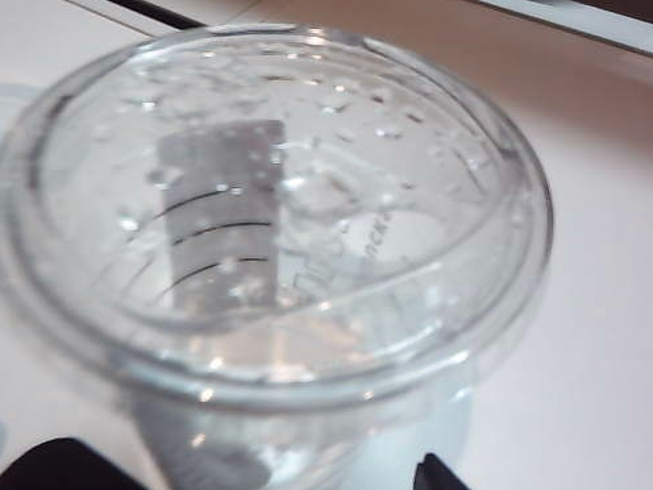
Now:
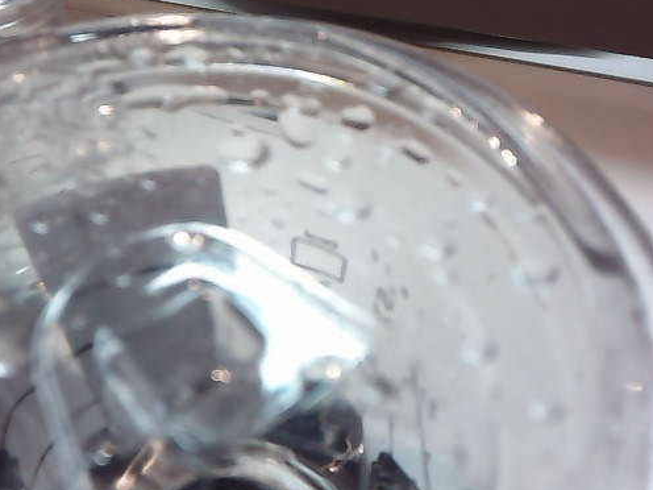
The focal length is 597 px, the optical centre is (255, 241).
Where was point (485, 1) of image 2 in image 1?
out of view
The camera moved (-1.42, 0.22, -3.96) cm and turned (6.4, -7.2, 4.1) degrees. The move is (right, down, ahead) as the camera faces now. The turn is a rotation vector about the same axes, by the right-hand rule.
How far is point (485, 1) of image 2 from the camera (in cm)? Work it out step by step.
In image 1: out of view, so can't triangulate
Estimated depth ≈ 40.9 cm
